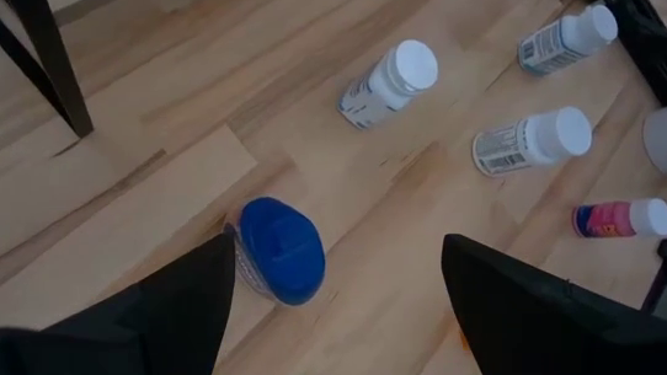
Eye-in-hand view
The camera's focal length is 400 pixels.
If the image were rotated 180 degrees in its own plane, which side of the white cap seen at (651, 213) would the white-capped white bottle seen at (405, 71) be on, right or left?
right
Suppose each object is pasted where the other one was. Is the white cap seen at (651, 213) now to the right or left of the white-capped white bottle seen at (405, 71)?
left
